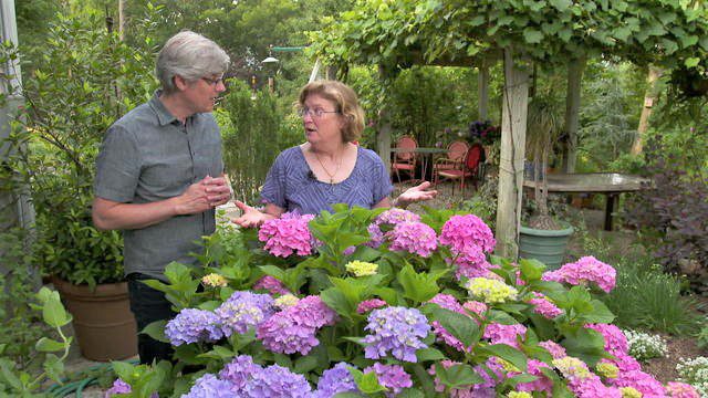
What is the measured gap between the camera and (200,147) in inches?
73.7

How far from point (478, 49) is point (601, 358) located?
3509mm

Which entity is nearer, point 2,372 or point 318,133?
point 2,372

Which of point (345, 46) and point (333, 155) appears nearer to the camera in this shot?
point (333, 155)

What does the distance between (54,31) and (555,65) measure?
3575mm

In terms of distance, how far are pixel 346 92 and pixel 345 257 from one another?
1.19 m

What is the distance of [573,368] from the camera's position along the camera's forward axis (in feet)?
3.39

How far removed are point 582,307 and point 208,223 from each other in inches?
49.9

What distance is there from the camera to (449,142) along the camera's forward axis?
32.1 ft

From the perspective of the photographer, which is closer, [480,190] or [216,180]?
[216,180]

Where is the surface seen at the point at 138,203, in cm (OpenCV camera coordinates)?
(-70, 2, 175)

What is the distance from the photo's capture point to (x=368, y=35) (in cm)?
559

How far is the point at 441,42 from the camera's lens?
4629mm

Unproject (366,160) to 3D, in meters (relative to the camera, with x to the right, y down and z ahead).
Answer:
(0.05, -0.16, 2.33)

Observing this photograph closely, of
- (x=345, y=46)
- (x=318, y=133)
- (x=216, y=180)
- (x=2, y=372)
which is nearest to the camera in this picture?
(x=2, y=372)

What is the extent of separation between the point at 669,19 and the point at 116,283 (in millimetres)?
4178

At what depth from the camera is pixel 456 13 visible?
4.17 m

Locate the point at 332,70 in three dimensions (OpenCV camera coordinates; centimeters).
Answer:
(-27, -162, 679)

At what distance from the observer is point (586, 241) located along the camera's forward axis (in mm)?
5352

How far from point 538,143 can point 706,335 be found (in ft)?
8.09

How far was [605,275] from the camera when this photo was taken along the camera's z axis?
133cm

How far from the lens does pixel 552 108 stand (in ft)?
17.2

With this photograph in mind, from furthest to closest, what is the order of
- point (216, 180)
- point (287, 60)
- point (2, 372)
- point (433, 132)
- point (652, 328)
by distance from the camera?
1. point (287, 60)
2. point (433, 132)
3. point (652, 328)
4. point (216, 180)
5. point (2, 372)
